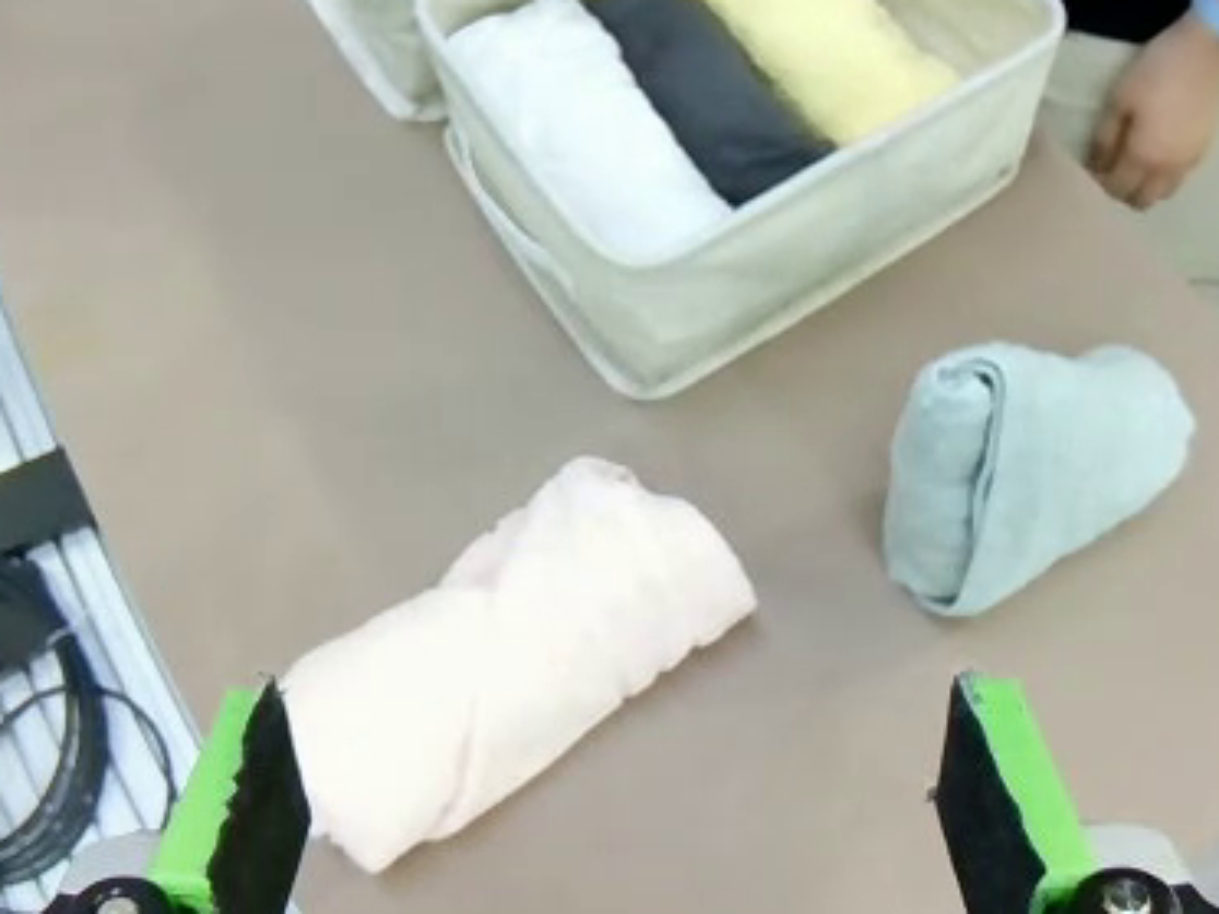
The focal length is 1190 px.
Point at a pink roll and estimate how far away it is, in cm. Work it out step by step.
Position in the image: (519, 660)
Opposite edges: (442, 582), (566, 751)
Size in the image = sqrt((566 - 442)^2 + (751 - 582)^2) = 210 px
Physical size ≈ 9.4 cm
Distance = focal length * physical size / size in the image = 1190 * 9.4 / 210 = 53.3 cm
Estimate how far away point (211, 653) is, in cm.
57.7
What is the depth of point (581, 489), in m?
0.55
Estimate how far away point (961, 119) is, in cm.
55.9
